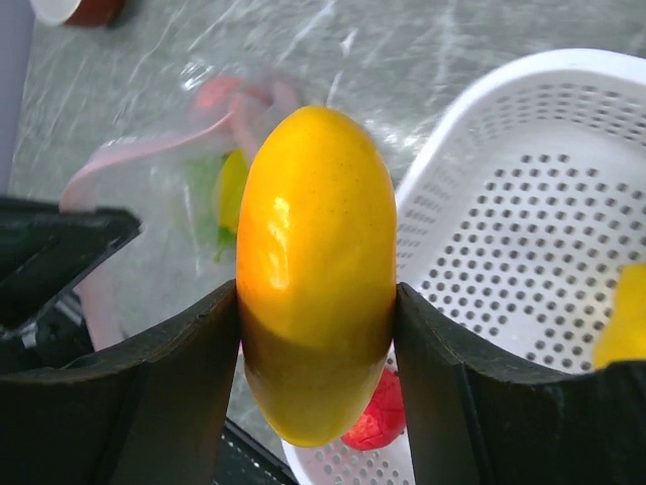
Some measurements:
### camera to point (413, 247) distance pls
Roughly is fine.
Somewhere near 32 centimetres.

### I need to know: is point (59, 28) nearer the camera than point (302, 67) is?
Nope

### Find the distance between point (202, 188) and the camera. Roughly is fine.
Depth: 45 centimetres.

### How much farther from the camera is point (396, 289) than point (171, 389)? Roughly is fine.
About 5 centimetres further away.

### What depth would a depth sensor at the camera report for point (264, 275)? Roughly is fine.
Approximately 11 centimetres.

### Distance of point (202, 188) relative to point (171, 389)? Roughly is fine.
I'd say 39 centimetres.

